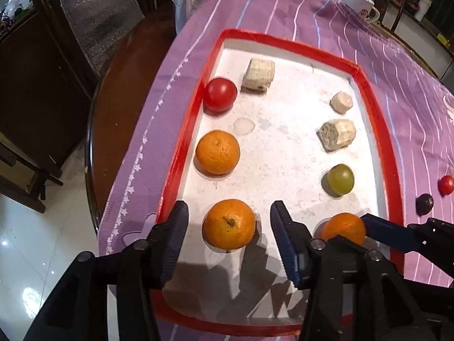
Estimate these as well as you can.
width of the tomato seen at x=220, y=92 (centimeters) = 2.9
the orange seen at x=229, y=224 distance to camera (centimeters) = 11.9
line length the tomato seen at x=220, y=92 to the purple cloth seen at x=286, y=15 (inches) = 8.5
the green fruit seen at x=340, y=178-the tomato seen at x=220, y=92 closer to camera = green fruit
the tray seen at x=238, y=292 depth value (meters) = 0.122
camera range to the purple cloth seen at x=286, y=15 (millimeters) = 265
